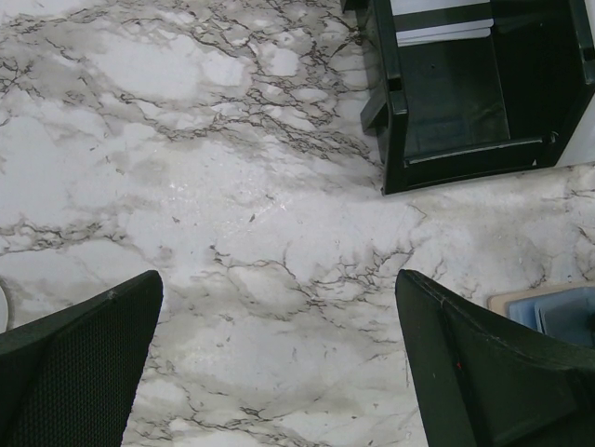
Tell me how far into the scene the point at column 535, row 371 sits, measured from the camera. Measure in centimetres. 6.4 cm
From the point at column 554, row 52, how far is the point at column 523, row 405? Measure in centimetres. 25.0 cm
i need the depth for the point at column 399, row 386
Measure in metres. 0.295 m
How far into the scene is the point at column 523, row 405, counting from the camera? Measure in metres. 0.068 m
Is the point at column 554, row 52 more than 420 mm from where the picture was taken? no
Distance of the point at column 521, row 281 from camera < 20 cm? no
